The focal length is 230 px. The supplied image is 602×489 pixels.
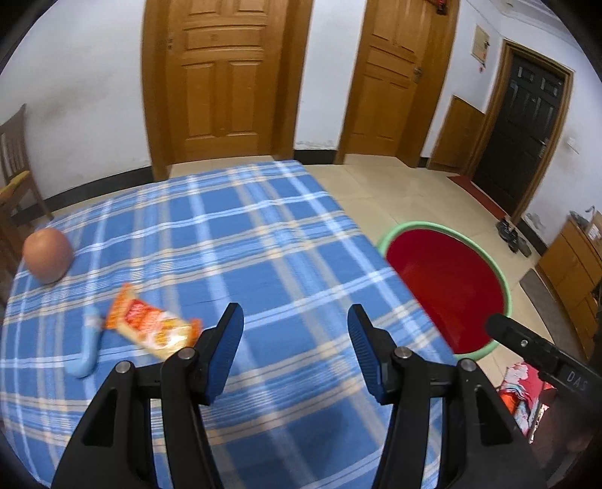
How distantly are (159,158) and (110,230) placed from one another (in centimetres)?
131.1

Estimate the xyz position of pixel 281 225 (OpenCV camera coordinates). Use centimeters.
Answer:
(-2.0, -2.7, 27.4)

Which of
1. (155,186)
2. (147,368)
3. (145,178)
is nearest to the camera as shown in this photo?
(147,368)

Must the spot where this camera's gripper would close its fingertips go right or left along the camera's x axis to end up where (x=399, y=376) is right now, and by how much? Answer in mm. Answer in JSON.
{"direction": "right", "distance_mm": 34}

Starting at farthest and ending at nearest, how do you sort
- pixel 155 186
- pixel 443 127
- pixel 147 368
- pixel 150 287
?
pixel 443 127, pixel 155 186, pixel 150 287, pixel 147 368

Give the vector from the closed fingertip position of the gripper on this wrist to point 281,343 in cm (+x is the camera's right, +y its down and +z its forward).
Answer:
(-1.3, 4.2, 4.7)

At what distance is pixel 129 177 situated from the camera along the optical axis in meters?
1.196

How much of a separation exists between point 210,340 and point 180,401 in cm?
3.4

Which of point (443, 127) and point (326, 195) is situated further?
point (443, 127)

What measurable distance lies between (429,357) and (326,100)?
158.7 centimetres

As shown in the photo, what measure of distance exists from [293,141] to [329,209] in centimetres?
135.0

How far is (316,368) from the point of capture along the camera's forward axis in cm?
16.5

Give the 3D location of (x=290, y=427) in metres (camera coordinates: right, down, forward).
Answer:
(-0.006, 0.129, 0.130)

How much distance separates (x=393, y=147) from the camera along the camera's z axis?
6.696ft

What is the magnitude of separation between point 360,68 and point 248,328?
1.702 metres

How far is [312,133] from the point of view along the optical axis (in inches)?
58.16

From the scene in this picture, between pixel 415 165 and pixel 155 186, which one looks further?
pixel 415 165

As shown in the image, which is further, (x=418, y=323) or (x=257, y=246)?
(x=257, y=246)

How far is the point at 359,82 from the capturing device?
1.266 m

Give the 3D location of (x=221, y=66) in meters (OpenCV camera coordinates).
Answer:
(-0.501, -1.190, 1.098)

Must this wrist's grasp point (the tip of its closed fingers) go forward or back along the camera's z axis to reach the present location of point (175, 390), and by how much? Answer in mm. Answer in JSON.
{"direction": "back", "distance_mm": 76}

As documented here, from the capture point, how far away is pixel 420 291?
1.472 ft

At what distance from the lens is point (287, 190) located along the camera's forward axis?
32.9 cm

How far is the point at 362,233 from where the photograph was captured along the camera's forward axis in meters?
0.281

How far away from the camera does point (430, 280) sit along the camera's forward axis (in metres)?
0.422

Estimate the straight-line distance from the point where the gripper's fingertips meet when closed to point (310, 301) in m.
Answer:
0.080

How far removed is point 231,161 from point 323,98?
2.602ft
